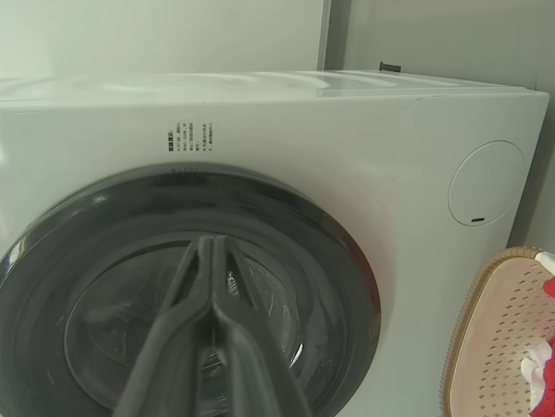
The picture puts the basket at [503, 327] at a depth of 489mm.
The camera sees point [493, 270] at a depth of 436mm.
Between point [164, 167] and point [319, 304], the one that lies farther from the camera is point [319, 304].
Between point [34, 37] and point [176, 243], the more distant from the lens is point [34, 37].
